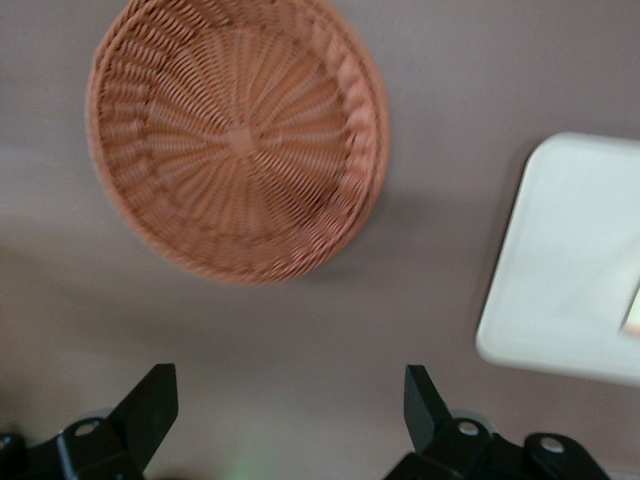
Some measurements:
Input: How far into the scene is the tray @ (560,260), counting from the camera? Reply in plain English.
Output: That's 0.432 meters.
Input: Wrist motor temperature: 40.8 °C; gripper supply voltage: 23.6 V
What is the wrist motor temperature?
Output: 40.8 °C
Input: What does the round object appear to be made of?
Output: It seems to be made of woven wicker or a similar material.
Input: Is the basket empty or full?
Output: Empty
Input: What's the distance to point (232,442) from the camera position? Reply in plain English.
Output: It's about 0.556 meters away.
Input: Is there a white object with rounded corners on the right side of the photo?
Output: Yes, a white object with rounded corners is on the right.
